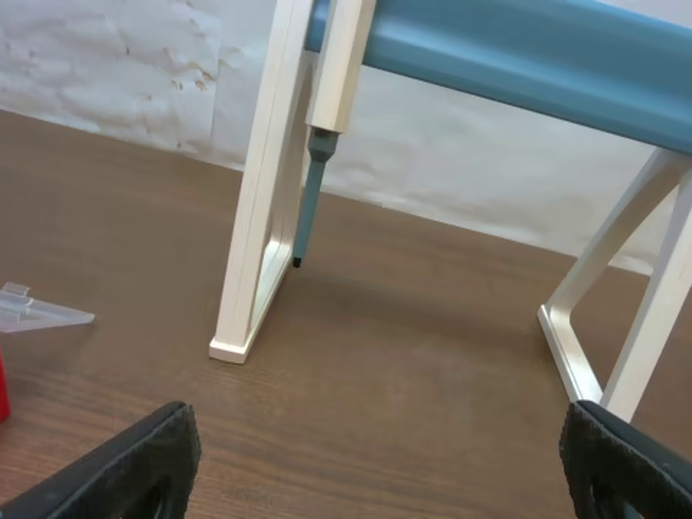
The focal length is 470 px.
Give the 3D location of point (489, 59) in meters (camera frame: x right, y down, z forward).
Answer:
(0.084, -0.117, 0.271)

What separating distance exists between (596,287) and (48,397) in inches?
21.75

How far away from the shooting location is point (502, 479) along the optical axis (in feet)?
0.978

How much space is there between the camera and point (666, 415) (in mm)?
381

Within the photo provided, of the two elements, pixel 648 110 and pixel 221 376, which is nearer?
pixel 648 110

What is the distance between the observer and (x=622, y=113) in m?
0.272

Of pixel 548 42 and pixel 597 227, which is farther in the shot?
pixel 597 227

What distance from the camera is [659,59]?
0.862 feet

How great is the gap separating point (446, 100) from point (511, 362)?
0.323 m

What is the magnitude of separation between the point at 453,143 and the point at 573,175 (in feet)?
0.522

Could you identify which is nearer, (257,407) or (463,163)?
(257,407)

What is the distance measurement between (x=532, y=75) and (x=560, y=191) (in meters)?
0.361

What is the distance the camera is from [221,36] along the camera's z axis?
558 millimetres

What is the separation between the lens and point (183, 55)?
57.2cm

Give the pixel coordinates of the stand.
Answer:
(642,304)

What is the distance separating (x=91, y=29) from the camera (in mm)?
573

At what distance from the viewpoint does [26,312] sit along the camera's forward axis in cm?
33.9

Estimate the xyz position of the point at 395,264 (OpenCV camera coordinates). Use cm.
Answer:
(5.4, 0.5, 50.4)
